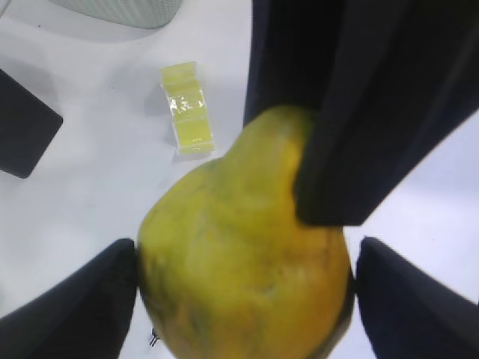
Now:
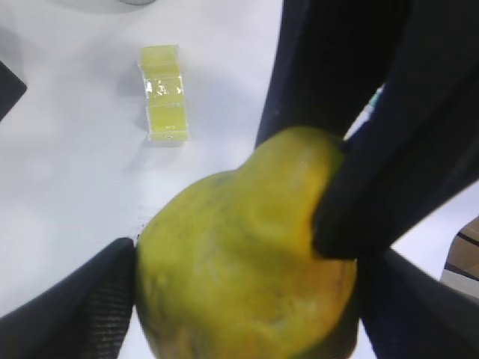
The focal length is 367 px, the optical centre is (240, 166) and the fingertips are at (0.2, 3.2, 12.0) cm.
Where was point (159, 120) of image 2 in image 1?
[186, 135]
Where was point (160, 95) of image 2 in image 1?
[184, 110]
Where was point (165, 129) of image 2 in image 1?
[192, 142]
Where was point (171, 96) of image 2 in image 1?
[195, 110]
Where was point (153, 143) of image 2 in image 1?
[182, 156]
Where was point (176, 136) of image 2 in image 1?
[203, 147]
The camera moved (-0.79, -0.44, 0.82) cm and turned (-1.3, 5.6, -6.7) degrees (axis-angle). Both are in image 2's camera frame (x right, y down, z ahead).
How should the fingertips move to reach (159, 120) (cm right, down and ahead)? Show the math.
Match in image 1: (186, 135)
Lens distortion: small
With the camera's turn undone = (186, 135) rotated by (1.3, -5.6, 6.7) degrees = (153, 118)
Disparity in x = 153 - 159 = -6 px, too small to triangulate
Depth ≈ 34.9 cm
Right of the camera = (x - centre x) * depth / focal length = (159 - 240) * 34.9 / 367 = -7.7 cm
Down from the camera = (y - centre y) * depth / focal length = (120 - 166) * 34.9 / 367 = -4.4 cm
From the fingertips = (right, down, depth) - fingertips = (-7.7, -4.4, 34.9) - (0.2, 3.2, 12.0) = (-7.9, -7.6, 22.9) cm
Is that point where the fingertips would close? no
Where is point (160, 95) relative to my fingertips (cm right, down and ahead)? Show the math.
Match in image 1: (184, 110)
Lens distortion: small
With the camera's turn undone = (184, 110) rotated by (1.3, -5.6, 6.7) degrees = (154, 92)
Disparity in x = 154 - 160 = -6 px, too small to triangulate
Depth ≈ 35.7 cm
Right of the camera = (x - centre x) * depth / focal length = (160 - 240) * 35.7 / 367 = -7.8 cm
Down from the camera = (y - centre y) * depth / focal length = (95 - 166) * 35.7 / 367 = -6.9 cm
From the fingertips = (right, down, depth) - fingertips = (-7.8, -6.9, 35.7) - (0.2, 3.2, 12.0) = (-8.0, -10.1, 23.7) cm
Is that point where the fingertips would close? no
